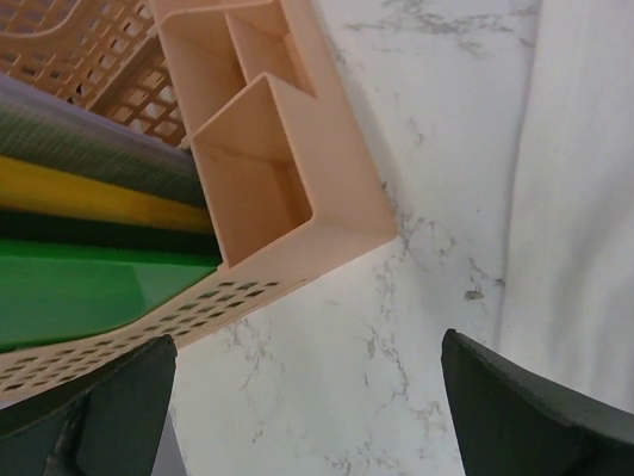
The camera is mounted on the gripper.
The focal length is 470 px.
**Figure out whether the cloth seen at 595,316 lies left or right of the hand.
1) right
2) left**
1) right

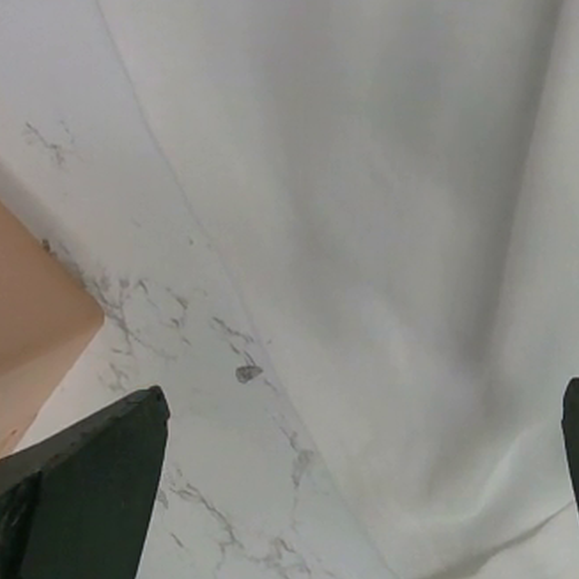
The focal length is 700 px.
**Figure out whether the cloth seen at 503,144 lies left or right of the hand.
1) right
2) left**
1) right

